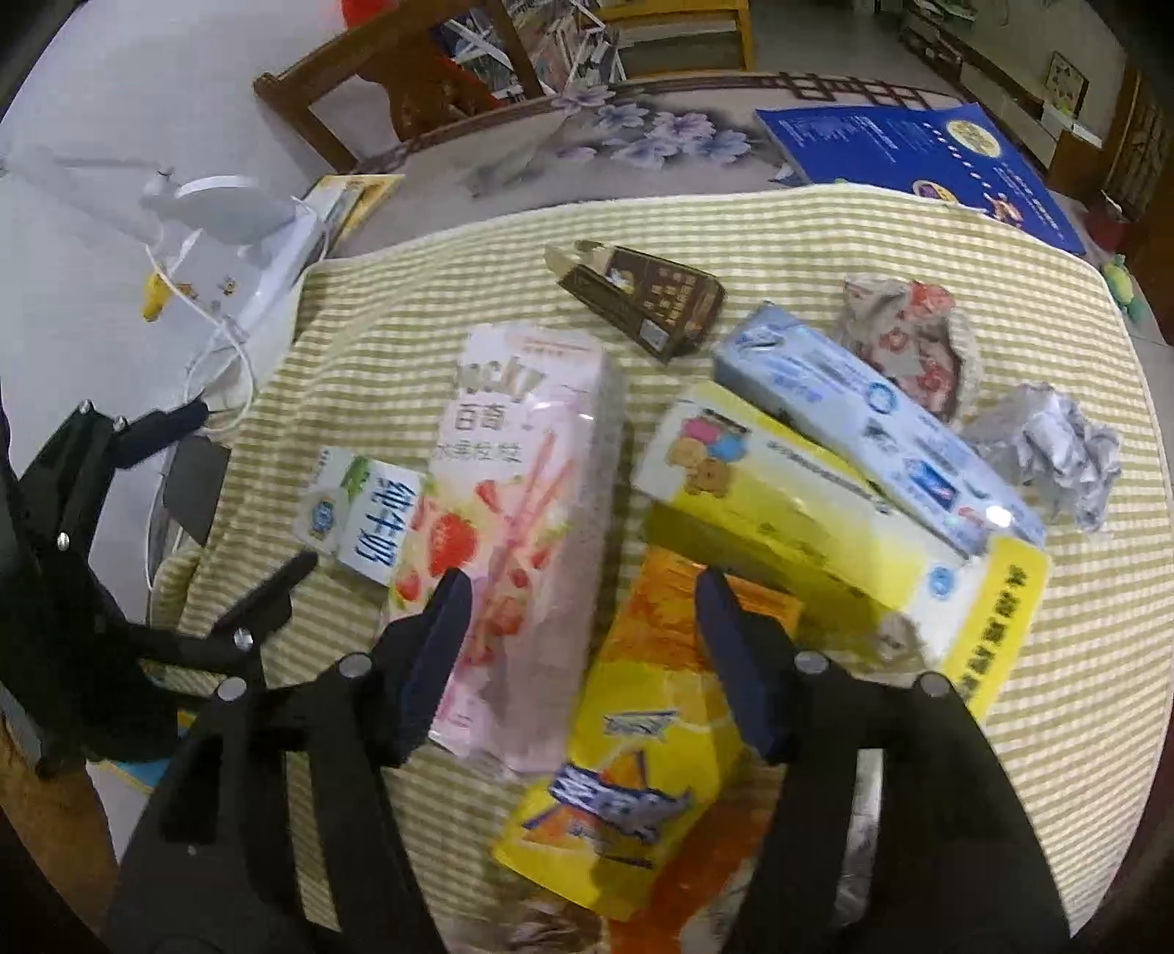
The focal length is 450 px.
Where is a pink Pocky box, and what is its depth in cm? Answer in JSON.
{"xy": [529, 456], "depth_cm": 14.7}
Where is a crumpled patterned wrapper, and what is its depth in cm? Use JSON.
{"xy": [910, 331], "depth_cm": 12.4}
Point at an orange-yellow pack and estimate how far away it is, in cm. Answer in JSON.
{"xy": [646, 734], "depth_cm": 12.0}
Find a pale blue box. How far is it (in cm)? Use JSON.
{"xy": [866, 412], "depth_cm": 12.8}
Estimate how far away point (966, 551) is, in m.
0.10
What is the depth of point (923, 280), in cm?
18.2
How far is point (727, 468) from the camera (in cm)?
13.6
